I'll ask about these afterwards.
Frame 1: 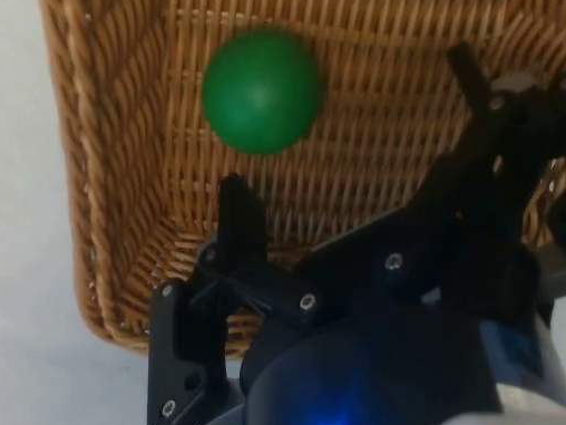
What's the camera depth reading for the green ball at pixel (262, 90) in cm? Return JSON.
{"result_cm": 23.8}
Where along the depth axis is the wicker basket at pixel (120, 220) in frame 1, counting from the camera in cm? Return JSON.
{"result_cm": 26.8}
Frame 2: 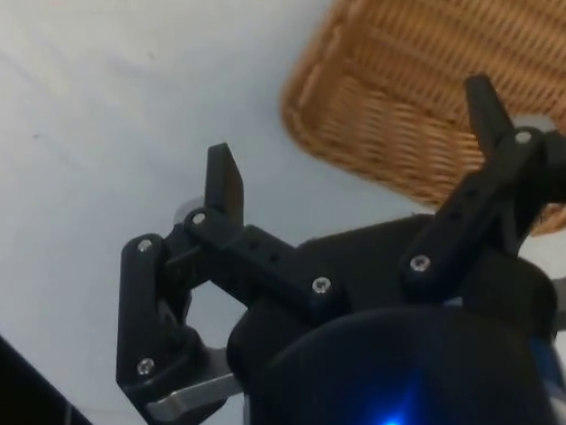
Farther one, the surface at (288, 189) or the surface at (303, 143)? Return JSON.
{"result": "surface at (288, 189)"}
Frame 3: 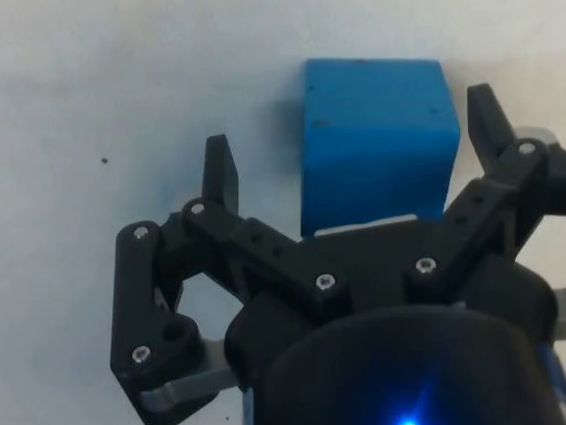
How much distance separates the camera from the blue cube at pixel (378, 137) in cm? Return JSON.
{"result_cm": 21.5}
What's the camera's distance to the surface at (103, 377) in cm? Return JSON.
{"result_cm": 37.6}
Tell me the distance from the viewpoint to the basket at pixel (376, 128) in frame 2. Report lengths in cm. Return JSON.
{"result_cm": 40.2}
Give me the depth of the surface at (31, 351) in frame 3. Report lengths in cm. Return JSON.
{"result_cm": 36.4}
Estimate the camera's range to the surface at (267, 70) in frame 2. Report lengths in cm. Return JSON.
{"result_cm": 42.6}
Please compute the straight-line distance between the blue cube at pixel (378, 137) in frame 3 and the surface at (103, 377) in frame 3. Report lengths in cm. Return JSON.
{"result_cm": 23.8}
